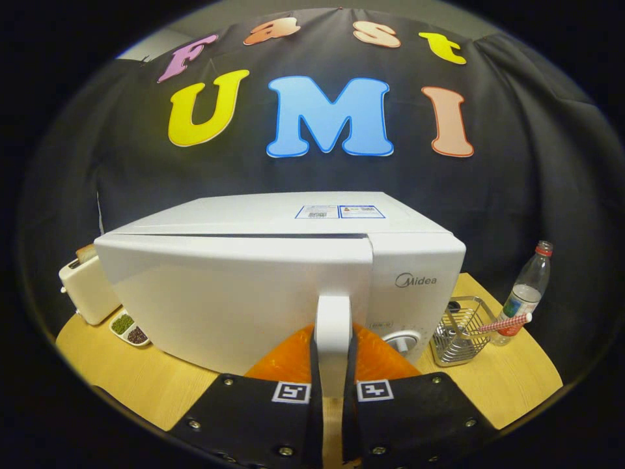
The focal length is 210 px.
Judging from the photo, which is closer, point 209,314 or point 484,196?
point 209,314

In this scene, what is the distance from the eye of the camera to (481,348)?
0.18 m

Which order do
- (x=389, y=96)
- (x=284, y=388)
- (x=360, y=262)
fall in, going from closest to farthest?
(x=284, y=388) < (x=360, y=262) < (x=389, y=96)

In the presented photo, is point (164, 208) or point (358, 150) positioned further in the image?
point (164, 208)

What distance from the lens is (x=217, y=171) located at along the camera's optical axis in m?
0.56

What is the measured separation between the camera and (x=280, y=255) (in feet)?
0.42

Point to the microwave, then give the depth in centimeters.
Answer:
(275,273), 13.0 centimeters

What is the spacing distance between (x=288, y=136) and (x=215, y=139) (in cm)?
22.7

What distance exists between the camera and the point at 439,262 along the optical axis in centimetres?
11.6

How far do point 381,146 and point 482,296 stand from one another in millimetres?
493

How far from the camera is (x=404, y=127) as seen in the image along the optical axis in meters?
0.47

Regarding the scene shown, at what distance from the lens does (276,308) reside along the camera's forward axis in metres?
0.14

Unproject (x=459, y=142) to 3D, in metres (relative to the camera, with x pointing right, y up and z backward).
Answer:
(0.421, 0.318, -0.460)

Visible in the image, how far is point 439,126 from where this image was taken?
1.494 feet

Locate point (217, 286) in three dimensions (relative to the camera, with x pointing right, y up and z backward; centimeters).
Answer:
(-6.9, -4.2, -13.9)

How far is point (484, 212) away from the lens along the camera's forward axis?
49.2cm

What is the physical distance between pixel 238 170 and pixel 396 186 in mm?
438

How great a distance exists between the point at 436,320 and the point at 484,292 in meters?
0.37

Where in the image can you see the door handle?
(333, 326)
